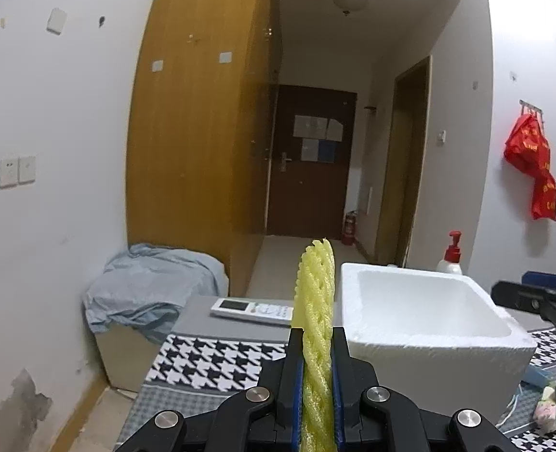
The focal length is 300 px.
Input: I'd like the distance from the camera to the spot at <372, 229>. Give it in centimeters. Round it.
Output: Approx. 312 cm
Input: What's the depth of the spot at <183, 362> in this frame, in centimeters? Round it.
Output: Approx. 38 cm
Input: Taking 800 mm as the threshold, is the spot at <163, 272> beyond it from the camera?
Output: Yes
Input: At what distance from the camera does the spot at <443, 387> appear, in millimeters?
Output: Approx. 179 mm
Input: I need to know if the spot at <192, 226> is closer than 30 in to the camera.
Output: No
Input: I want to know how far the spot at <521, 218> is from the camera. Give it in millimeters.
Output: Approx. 1262 mm
